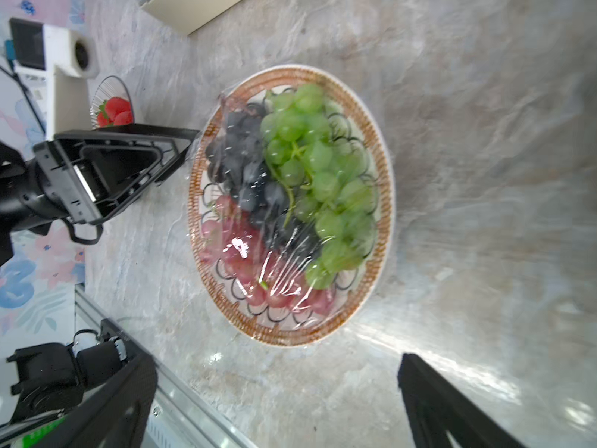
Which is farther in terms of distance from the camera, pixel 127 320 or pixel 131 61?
pixel 127 320

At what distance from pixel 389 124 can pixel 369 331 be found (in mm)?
145

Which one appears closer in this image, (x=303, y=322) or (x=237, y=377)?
(x=303, y=322)

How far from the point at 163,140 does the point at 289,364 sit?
0.216 metres

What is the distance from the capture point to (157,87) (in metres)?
0.360

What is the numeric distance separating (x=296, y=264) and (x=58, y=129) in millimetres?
225

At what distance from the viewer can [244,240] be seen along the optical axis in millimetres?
203

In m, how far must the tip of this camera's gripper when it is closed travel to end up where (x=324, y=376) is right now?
0.147

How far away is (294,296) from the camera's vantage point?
0.606ft

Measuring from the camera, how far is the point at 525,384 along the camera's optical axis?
15.0 cm

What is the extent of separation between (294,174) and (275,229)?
40 millimetres

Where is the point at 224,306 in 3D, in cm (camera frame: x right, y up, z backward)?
(-6.9, -7.1, -22.9)

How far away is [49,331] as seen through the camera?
57.2 cm

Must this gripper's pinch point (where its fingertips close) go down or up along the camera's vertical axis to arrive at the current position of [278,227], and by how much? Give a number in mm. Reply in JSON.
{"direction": "up", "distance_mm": 48}

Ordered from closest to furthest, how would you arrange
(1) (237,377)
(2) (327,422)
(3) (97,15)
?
(2) (327,422) → (1) (237,377) → (3) (97,15)

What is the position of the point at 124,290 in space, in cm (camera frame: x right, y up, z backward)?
(-32.4, -11.4, -44.4)

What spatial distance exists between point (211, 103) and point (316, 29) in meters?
0.145

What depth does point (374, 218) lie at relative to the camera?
0.537ft

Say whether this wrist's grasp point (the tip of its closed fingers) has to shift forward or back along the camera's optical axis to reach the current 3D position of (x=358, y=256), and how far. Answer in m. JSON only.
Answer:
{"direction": "forward", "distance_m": 0.070}

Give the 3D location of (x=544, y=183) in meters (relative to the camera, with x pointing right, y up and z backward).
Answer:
(0.132, 0.020, -0.145)

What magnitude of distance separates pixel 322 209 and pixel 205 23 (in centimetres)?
27.4

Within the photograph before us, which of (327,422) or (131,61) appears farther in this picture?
(131,61)

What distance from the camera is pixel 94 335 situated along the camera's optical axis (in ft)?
1.578

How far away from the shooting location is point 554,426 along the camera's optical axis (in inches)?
5.67

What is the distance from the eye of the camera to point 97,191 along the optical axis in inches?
7.40

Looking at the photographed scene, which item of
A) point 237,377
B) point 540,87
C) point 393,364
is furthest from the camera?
point 237,377

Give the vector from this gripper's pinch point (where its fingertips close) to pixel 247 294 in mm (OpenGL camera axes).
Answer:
(-38, -4, -112)
